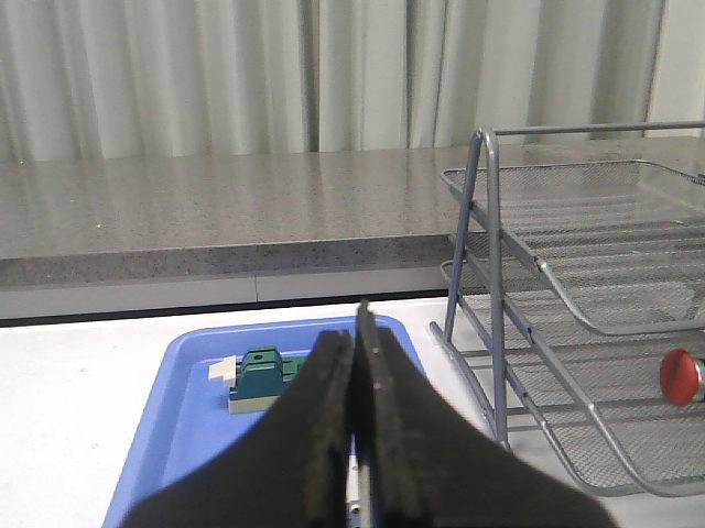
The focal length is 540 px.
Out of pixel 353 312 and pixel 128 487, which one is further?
pixel 353 312

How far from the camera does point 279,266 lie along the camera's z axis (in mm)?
720

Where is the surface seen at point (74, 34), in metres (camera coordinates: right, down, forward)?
(-0.594, -0.437, 1.160)

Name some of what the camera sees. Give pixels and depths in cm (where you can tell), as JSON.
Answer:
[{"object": "rack", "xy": [573, 286]}, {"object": "blue tray", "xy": [176, 418], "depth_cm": 51.3}]

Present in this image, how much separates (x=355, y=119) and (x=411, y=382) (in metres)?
1.236

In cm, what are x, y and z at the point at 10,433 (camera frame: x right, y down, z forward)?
(-32.0, 18.2, 50.7)

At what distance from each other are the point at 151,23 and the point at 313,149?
17.28 inches

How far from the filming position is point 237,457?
71 mm

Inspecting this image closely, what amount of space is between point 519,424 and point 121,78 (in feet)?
3.611

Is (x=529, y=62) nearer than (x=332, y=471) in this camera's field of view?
No

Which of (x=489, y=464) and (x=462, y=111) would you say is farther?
(x=462, y=111)

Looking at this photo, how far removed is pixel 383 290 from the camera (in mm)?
758

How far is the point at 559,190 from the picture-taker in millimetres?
663

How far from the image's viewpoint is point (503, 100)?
1.297m

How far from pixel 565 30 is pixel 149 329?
3.667 feet

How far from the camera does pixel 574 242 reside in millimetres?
543

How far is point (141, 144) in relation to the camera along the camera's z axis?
1.269m

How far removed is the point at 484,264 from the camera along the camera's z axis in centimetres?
52.4
